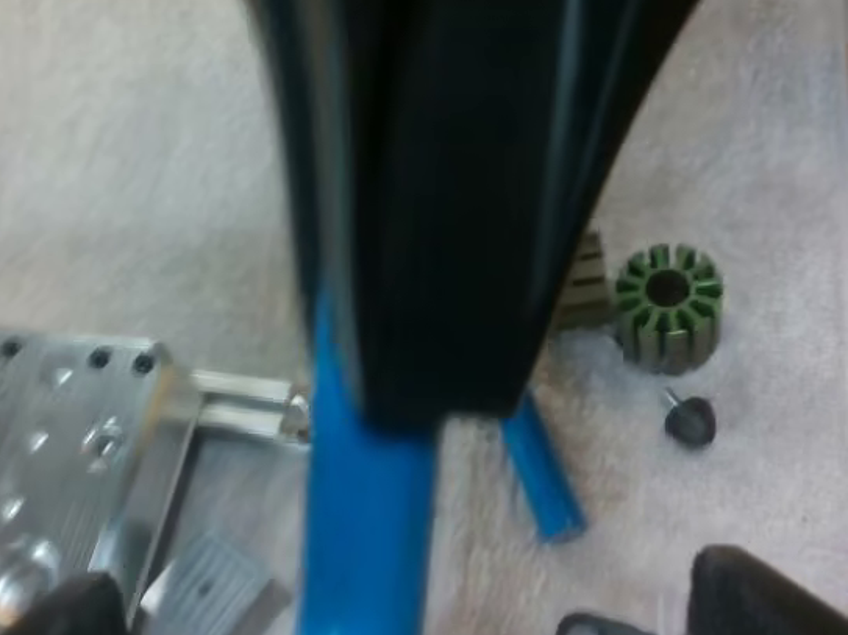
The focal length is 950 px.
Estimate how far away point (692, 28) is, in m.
0.465
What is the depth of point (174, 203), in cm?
50.9
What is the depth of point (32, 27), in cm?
60.7
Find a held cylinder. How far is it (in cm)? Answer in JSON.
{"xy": [364, 537], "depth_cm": 12.4}
